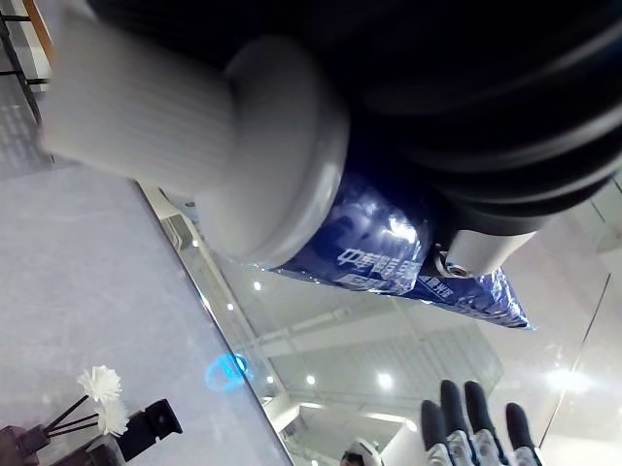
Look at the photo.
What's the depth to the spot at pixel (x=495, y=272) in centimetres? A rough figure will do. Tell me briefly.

Around 11 cm.

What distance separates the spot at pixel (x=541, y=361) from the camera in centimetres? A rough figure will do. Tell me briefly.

87 cm.

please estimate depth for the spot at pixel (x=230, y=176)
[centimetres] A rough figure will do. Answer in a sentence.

The depth is 6 cm.

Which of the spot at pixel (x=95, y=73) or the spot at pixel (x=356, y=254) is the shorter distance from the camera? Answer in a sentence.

That would be the spot at pixel (x=95, y=73).

